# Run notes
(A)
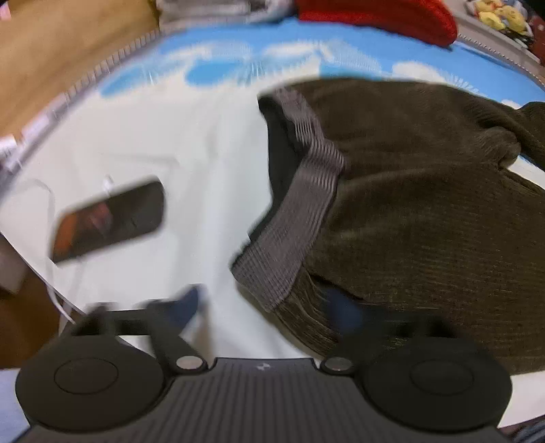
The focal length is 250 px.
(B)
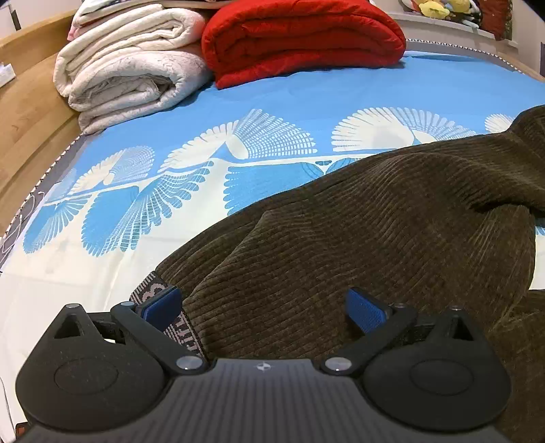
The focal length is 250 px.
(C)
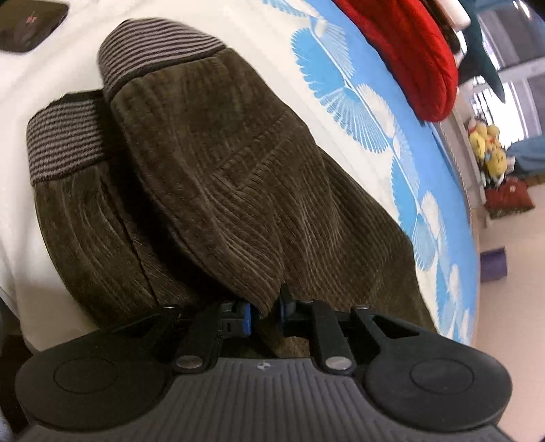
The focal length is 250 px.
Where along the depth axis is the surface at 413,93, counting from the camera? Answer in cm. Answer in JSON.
{"value_cm": 65.3}
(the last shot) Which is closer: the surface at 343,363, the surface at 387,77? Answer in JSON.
{"value": "surface at 343,363"}
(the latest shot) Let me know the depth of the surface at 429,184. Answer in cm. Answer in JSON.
{"value_cm": 59.7}
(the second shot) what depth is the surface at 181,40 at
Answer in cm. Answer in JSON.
{"value_cm": 55.8}
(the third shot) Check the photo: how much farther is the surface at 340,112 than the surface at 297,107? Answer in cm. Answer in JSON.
{"value_cm": 6.7}
